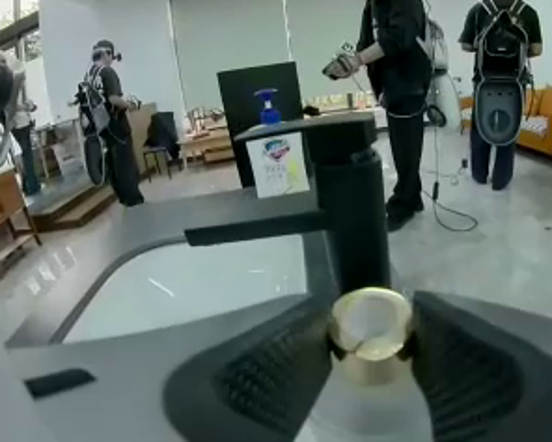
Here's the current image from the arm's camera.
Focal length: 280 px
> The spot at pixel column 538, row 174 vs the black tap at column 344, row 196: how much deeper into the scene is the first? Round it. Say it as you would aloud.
One hundred forty-three centimetres.
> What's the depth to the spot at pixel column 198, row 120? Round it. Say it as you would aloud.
Four hundred five centimetres.
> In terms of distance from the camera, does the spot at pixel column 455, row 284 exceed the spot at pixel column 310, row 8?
No.
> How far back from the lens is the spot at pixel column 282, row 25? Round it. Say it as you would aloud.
Three hundred forty-five centimetres.
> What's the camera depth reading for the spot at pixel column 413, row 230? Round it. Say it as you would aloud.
One hundred fifty-eight centimetres.
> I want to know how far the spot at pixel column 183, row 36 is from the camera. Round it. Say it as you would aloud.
Three hundred sixty-eight centimetres.
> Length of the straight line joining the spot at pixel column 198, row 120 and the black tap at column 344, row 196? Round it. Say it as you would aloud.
Four hundred twenty-nine centimetres.
